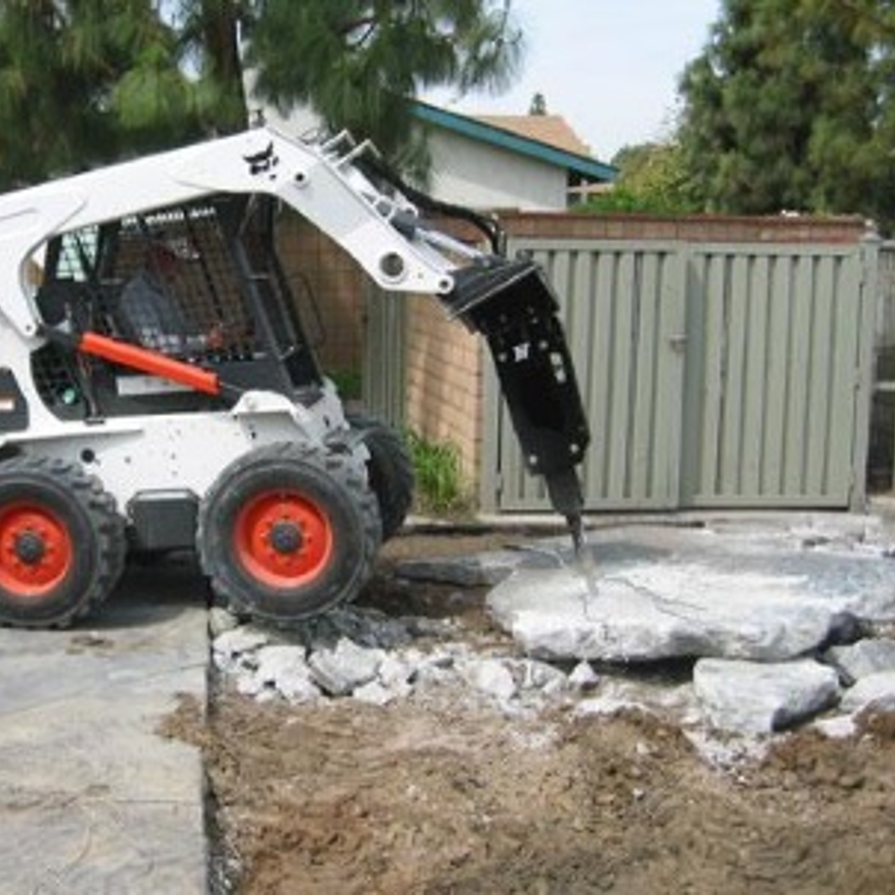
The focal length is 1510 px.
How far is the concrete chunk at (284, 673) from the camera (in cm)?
602.5
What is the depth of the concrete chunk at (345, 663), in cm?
599.6
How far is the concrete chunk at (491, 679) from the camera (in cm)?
588.7
